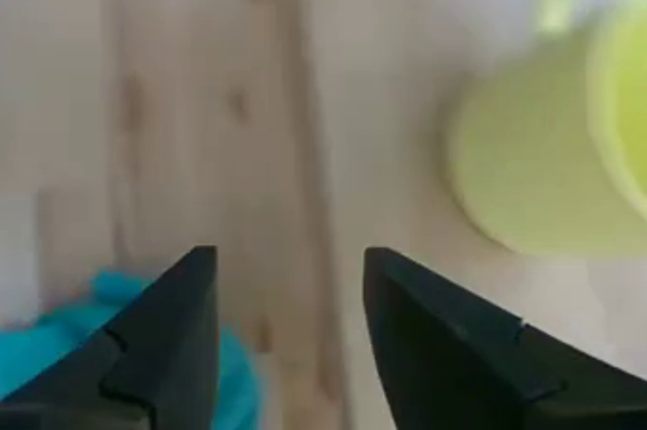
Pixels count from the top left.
Is the teal cloth @ (25, 351) to be moved right or left in the image to line up with the gripper, which stays still? right
In comparison with the teal cloth @ (25, 351), is the yellow mug positioned left or right in the photo? right
In the picture, does the path from the yellow mug to the teal cloth @ (25, 351) go down or up? down
